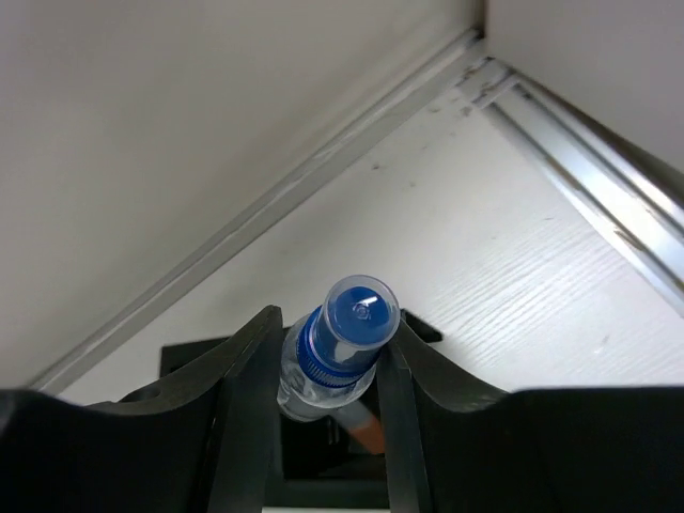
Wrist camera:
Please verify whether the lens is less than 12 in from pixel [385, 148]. Nope
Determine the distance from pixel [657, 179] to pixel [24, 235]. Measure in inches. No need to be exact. Around 21 in
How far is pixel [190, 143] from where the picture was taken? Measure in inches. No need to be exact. Around 15 in
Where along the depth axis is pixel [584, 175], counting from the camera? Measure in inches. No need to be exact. Around 14 in
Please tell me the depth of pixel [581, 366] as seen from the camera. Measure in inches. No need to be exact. Around 13 in
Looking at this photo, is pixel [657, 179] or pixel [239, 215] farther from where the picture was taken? Pixel [239, 215]
